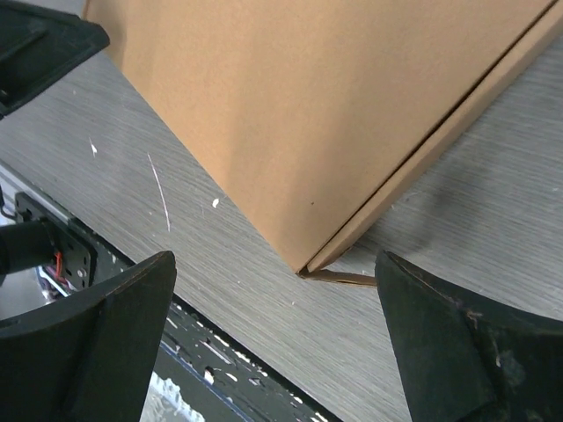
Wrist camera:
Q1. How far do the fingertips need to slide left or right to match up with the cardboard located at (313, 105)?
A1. right: 0.019 metres

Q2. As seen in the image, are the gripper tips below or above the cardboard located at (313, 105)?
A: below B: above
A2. A: below

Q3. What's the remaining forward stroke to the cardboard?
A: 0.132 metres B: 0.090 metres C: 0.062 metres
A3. C: 0.062 metres

